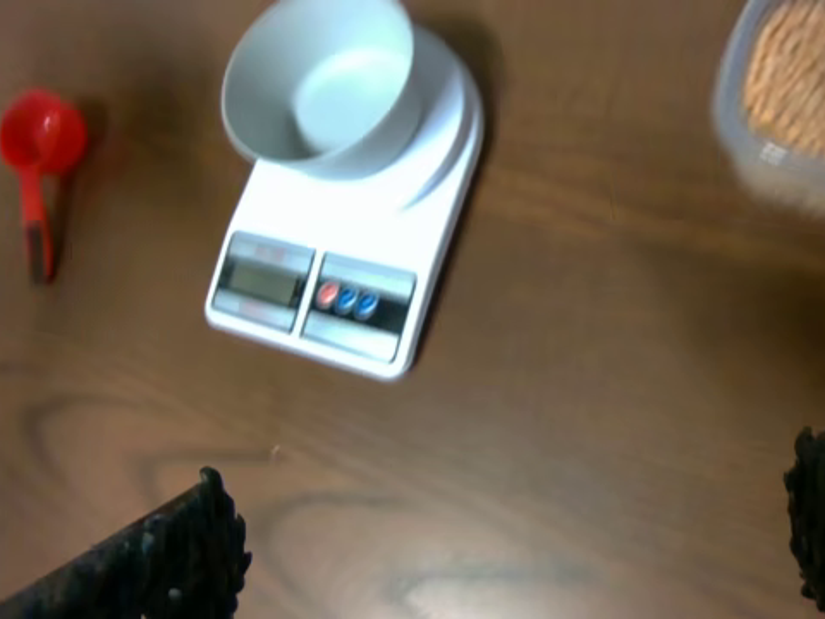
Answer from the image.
Q: How far left/right must the TCP travel to sit in line with the white scale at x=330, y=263?
A. left 10.4 cm
B. right 10.4 cm
A: A
Q: Estimate the distance between the camera and the white scale.
A. 8.9 cm
B. 17.5 cm
C. 34.7 cm
D. 4.5 cm
A: C
